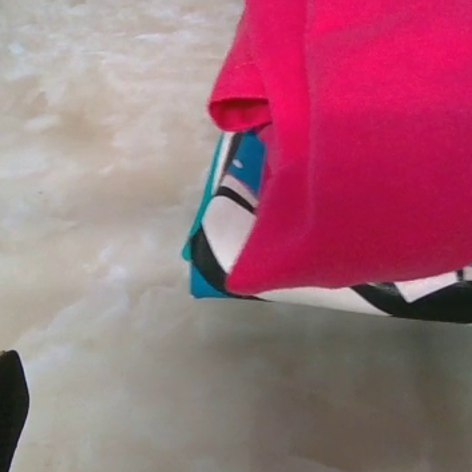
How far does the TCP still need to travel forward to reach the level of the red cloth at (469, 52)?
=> Approx. 7 cm.
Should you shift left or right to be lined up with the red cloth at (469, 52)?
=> I'd say right.
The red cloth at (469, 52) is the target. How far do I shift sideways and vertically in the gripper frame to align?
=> Move 5 cm to the right and 4 cm up.
